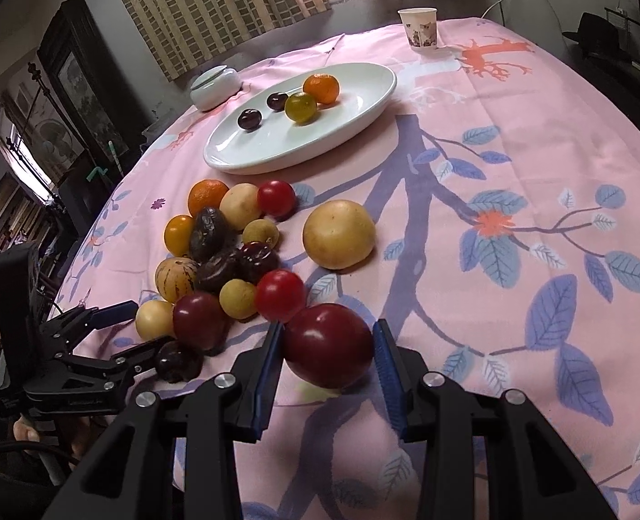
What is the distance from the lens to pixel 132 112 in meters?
1.29

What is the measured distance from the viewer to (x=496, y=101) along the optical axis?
0.22 meters

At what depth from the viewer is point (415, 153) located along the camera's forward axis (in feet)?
0.72

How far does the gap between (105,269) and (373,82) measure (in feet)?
1.48

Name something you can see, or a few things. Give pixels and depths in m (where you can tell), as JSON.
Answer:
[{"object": "paper cup", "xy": [419, 29], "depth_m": 0.341}, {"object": "dark red plum", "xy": [328, 345], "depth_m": 0.105}, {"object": "pink floral cloth", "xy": [515, 150], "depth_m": 0.176}, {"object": "large yellow round fruit", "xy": [339, 234], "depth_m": 0.161}, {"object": "white lidded dish", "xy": [215, 87], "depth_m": 0.548}, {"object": "white oval plate", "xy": [362, 110]}]

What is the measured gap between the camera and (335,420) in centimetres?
11.3

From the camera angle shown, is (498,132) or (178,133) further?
(178,133)

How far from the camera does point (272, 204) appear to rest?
22.1 centimetres

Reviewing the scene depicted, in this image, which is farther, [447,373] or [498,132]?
[498,132]

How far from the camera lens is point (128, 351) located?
0.489 ft

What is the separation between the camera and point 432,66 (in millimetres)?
314

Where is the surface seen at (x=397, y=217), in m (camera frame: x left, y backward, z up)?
(-0.053, -0.186, 0.030)

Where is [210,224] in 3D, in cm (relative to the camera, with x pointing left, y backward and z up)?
(8.9, -21.3, 2.8)

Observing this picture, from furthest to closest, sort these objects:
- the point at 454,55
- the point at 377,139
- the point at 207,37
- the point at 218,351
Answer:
the point at 207,37
the point at 454,55
the point at 377,139
the point at 218,351

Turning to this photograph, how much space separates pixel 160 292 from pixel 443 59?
1.566 feet

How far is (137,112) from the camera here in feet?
4.34

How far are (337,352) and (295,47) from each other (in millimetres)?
1354

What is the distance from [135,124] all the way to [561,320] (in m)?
2.02
